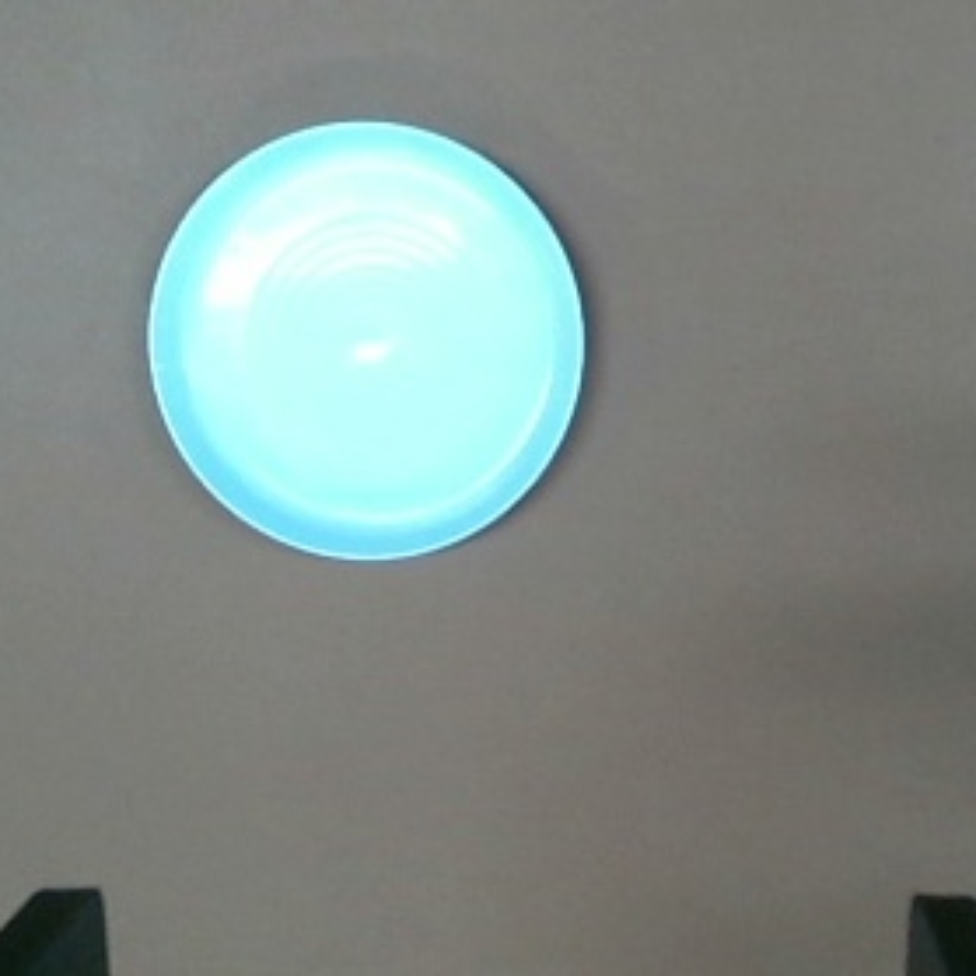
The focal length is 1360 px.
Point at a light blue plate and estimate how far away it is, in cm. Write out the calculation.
Position in the image: (365, 302)
Opposite edges: (148, 341), (582, 341)
Size in pixels = 582 - 148 = 434 px
Physical size ≈ 18.7 cm
Depth = focal length × physical size / size in pixels = 1360 × 18.7 / 434 = 58.6 cm
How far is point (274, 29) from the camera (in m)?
0.581
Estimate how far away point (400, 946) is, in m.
0.622
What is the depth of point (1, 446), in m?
0.604
